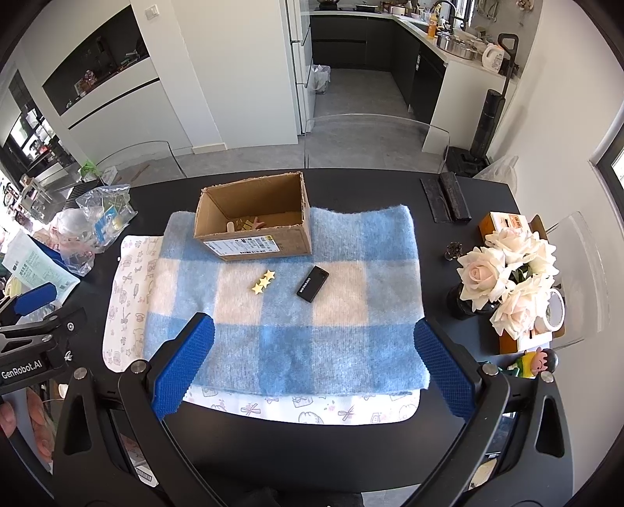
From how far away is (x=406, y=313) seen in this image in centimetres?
41.6

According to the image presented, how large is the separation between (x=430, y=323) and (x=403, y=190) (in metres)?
0.550

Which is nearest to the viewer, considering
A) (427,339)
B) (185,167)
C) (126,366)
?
(427,339)

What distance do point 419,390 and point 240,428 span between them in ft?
1.181

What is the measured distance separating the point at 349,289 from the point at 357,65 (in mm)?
2998

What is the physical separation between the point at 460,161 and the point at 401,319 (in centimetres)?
148.7

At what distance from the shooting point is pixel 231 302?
453 millimetres

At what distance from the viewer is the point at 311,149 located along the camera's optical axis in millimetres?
644

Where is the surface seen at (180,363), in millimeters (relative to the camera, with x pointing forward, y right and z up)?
(75, -51, -44)

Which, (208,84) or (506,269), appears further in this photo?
(208,84)

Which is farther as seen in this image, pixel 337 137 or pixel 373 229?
pixel 337 137

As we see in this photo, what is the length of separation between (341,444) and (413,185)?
0.631 m

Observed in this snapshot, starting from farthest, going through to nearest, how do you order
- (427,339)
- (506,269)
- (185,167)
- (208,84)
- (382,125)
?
1. (185,167)
2. (208,84)
3. (382,125)
4. (506,269)
5. (427,339)

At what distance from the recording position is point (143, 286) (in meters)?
0.503

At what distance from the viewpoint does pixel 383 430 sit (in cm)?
34.8

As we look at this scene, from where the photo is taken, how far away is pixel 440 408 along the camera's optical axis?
355 millimetres

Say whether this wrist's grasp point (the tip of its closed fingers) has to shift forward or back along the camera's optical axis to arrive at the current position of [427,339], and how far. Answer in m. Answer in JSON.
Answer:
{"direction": "back", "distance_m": 0.037}

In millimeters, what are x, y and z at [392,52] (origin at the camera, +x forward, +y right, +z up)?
(2023, 937, 2323)

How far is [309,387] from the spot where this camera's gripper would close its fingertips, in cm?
32.1

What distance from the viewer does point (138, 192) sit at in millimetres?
655

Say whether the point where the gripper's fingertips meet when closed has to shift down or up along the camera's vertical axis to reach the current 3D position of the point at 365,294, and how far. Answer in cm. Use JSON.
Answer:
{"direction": "down", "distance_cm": 5.1}

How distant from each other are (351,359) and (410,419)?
0.613 ft

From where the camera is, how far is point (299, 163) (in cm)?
162.8

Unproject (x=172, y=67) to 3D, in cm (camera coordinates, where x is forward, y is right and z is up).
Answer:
(103.1, -92.3, 118.7)

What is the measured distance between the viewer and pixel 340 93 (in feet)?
6.739

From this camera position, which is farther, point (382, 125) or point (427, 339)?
point (382, 125)

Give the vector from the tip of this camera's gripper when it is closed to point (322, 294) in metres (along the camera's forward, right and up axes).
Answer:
(0.322, 0.017, -0.051)
